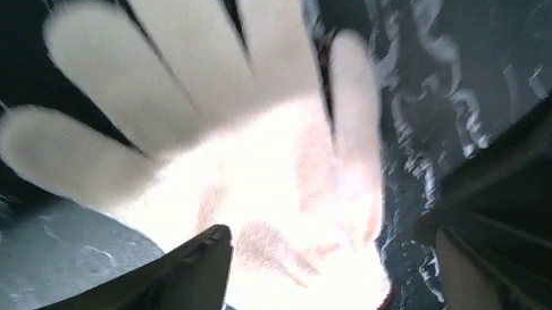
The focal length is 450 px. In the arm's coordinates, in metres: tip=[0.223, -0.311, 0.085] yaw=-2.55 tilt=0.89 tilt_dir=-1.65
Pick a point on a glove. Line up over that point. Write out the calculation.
Glove: at (224, 122)
Spot straight below the gripper: (246, 196)
Gap right in the image: about -0.009 m
Gap up in the image: about 0.034 m
Image right, in the arm's axes = (cos(yaw), sin(yaw)) = (cos(-2.55), sin(-2.55)) = (-0.830, -0.558)
Image up, in the arm's axes = (-sin(yaw), cos(yaw)) = (0.558, -0.830)
Move = gap right * image right + gap up * image up = -0.009 * (-0.830, -0.558) + 0.034 * (0.558, -0.830) = (0.026, -0.023) m
New position = tip + move = (0.223, -0.311) + (0.026, -0.023) = (0.249, -0.334) m
Distance to move = sqrt(0.026^2 + (-0.023)^2) = 0.035 m
Lined up already (within 0.02 m)? 0.035 >= 0.02, so no
